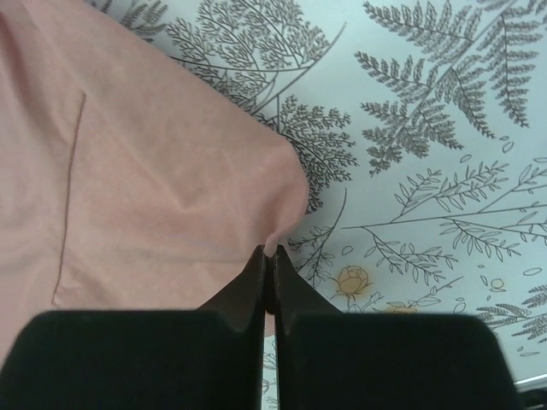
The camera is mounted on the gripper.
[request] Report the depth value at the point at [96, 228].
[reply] roughly 19.7 cm
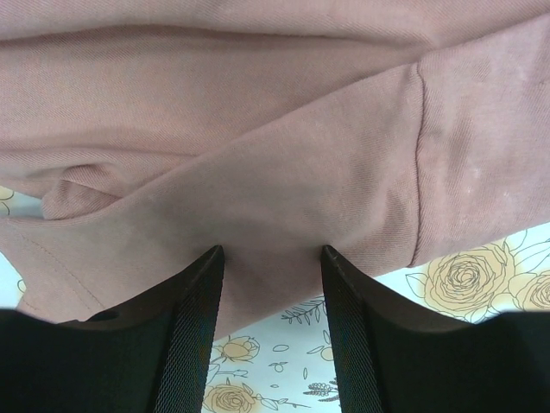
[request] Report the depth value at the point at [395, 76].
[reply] roughly 12.0 cm
